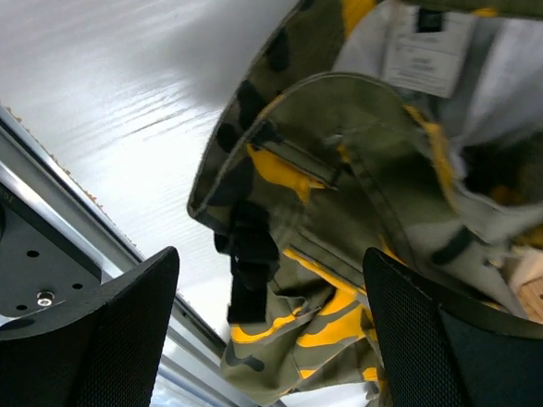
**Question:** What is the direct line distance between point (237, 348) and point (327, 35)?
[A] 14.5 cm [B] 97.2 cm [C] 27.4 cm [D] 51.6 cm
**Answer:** C

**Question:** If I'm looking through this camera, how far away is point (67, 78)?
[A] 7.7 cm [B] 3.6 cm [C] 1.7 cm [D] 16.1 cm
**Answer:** D

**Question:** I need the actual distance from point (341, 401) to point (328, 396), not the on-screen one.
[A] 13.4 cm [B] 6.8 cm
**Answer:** B

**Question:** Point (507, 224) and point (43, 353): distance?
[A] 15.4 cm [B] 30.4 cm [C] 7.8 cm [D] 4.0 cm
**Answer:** A

